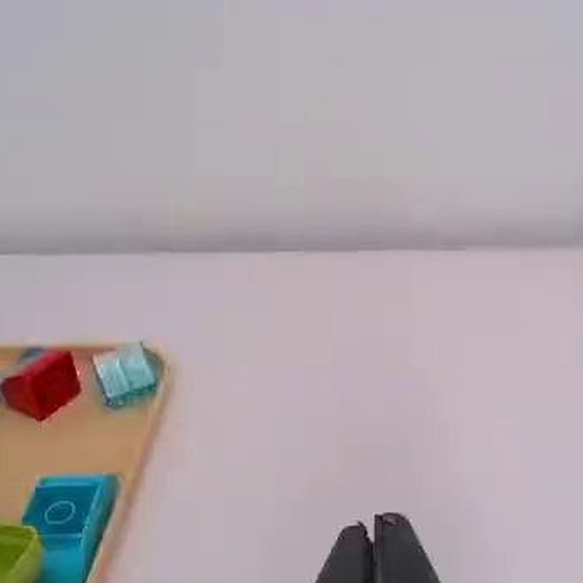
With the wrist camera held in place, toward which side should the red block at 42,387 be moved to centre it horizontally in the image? right
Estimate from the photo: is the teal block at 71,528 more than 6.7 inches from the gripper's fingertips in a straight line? yes
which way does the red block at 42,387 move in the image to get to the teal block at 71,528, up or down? down
